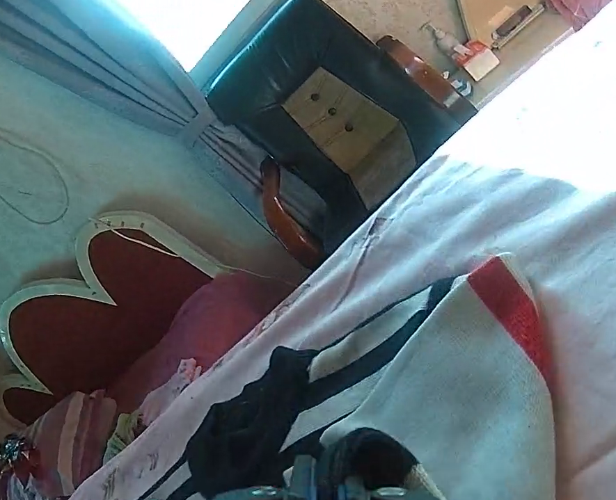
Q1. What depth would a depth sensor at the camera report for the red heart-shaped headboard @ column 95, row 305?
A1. Approx. 192 cm

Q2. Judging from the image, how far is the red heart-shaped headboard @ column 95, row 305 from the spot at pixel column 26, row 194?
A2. Approx. 52 cm

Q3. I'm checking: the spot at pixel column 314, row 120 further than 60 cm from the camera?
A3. Yes

